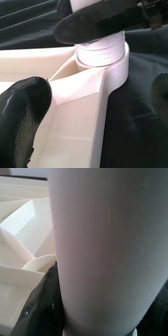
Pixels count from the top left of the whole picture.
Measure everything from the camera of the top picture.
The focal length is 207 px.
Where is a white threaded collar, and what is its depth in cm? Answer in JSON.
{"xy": [101, 52], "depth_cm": 21.0}
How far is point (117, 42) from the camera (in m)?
0.211
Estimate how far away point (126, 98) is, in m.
0.258
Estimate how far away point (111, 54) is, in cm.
21.5
